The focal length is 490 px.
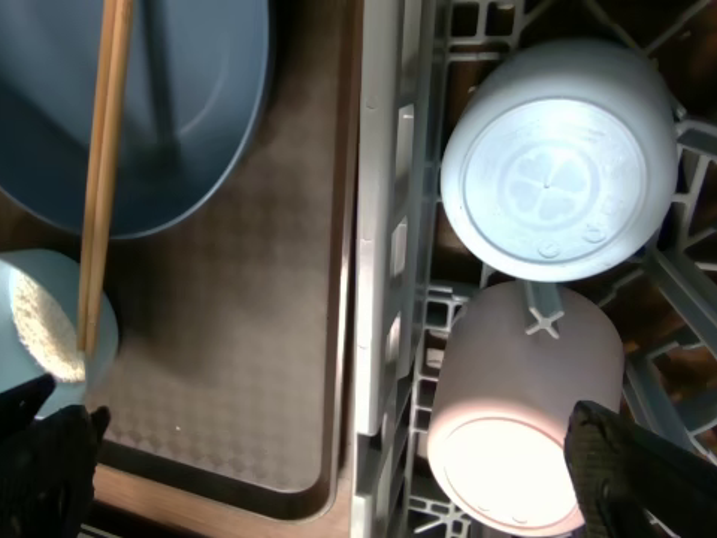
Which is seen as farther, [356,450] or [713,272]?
[713,272]

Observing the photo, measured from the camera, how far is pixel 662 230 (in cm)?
21.0

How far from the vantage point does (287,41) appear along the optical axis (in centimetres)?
23.0

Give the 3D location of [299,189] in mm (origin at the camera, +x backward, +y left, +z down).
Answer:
(-256, 32, -42)

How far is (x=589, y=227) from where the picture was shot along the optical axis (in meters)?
0.132

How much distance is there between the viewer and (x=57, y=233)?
0.309 m

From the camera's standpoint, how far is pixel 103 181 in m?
0.227

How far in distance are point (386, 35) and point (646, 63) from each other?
0.349 ft

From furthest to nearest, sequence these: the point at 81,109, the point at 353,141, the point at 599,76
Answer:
1. the point at 81,109
2. the point at 353,141
3. the point at 599,76

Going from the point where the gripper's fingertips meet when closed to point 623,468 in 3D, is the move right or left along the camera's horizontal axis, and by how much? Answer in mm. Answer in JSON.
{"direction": "right", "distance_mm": 49}

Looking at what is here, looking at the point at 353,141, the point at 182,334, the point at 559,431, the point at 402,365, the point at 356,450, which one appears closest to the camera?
the point at 559,431

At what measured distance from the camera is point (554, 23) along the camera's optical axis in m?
0.196

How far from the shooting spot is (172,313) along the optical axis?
310 millimetres

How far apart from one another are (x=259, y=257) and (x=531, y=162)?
181 millimetres

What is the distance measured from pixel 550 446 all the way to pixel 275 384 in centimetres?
19.2

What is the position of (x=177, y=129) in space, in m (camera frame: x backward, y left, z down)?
(-0.258, 0.100, -0.077)

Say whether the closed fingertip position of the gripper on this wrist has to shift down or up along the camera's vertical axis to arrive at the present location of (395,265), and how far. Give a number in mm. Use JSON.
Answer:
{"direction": "up", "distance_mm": 36}

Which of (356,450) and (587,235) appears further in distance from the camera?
(356,450)

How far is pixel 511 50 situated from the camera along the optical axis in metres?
0.203

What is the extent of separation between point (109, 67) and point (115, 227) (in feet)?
0.252

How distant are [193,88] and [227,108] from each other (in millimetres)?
23

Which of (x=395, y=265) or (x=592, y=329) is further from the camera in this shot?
(x=592, y=329)

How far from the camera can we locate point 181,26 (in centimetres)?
23.6

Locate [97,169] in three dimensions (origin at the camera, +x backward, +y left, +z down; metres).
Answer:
(-0.228, 0.128, -0.049)

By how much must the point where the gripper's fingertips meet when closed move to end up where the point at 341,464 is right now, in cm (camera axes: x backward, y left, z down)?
(-22.1, 0.4, 9.3)

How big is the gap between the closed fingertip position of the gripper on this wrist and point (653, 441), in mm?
57
